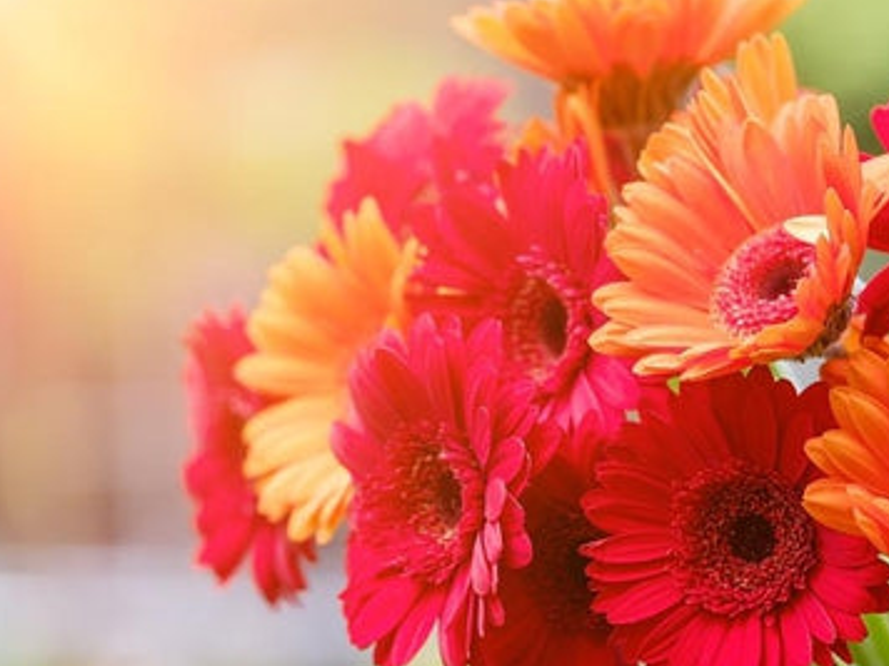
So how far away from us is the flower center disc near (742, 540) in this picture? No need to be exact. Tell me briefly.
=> Somewhere near 28 inches.
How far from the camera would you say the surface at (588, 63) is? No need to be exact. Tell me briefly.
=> Estimated at 31 inches.
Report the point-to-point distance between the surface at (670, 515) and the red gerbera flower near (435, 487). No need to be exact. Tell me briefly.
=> About 3 inches apart.
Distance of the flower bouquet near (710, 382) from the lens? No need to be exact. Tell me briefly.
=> 27 inches, roughly.
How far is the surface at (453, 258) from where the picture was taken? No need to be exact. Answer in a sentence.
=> It's 30 inches away.
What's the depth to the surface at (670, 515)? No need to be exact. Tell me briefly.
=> 27 inches, roughly.
